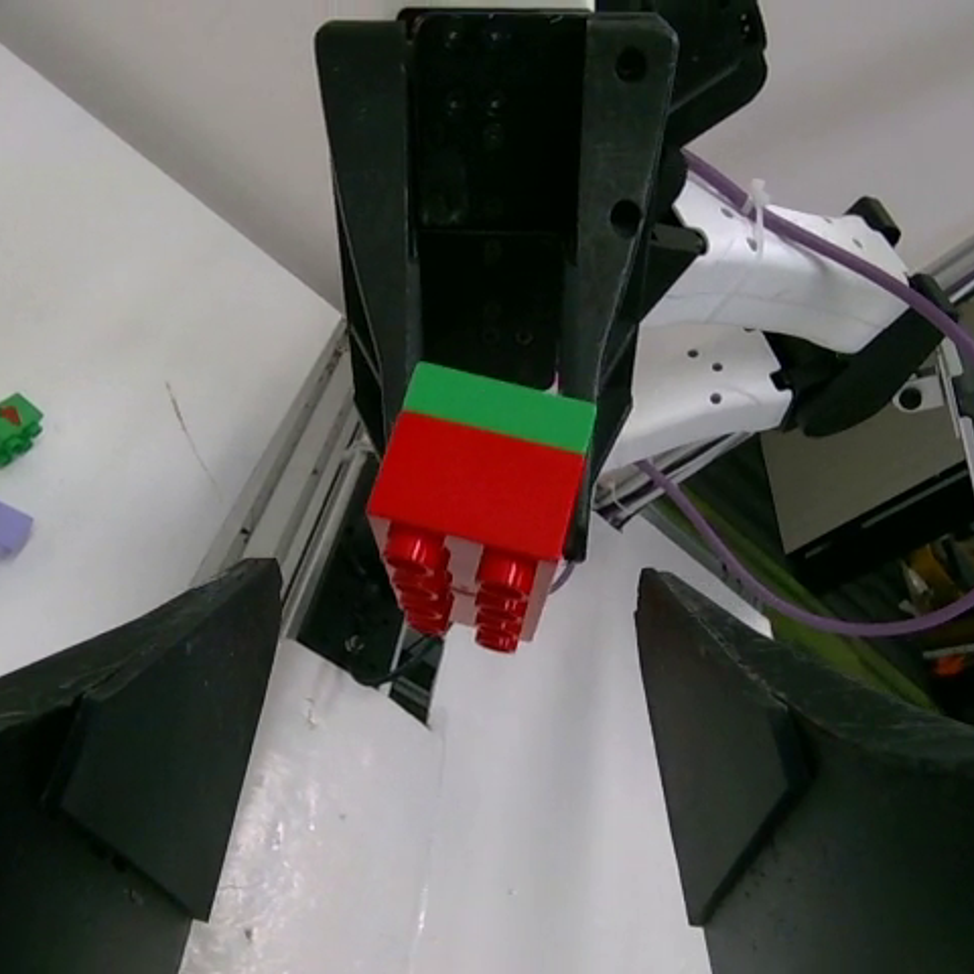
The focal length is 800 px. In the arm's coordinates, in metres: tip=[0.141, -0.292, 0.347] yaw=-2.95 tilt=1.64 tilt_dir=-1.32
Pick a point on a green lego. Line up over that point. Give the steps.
Green lego: pixel (5, 431)
Spot straight below the gripper: (452, 583)
Offset right in the picture ≈ -0.093 m
Offset up in the picture ≈ 0.236 m
Picture right, in the arm's axes = (cos(yaw), sin(yaw)) = (cos(-2.95), sin(-2.95)) = (-0.982, -0.190)
Picture up, in the arm's axes = (-sin(yaw), cos(yaw)) = (0.190, -0.982)
Move = offset right · picture right + offset up · picture up = -0.093 · (-0.982, -0.190) + 0.236 · (0.190, -0.982) = (0.136, -0.214) m
Target = tip + move = (0.141, -0.292) + (0.136, -0.214) = (0.277, -0.506) m
Length of the move = √(0.136² + (-0.214)²) = 0.254 m
Already lined up (within 0.02 m)? 0.254 ≥ 0.02, so no
